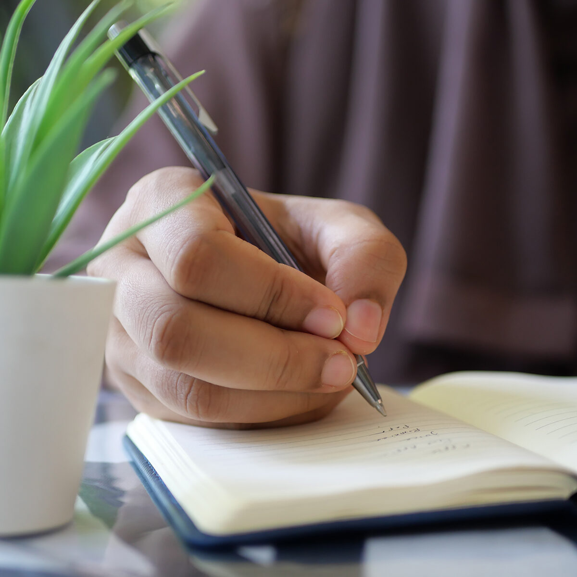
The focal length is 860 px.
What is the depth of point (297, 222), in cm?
27.1
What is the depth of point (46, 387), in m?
0.166
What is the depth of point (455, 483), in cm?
18.2
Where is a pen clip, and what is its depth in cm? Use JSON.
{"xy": [168, 64], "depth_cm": 24.1}
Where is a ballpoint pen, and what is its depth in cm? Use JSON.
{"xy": [212, 163], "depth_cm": 24.2}
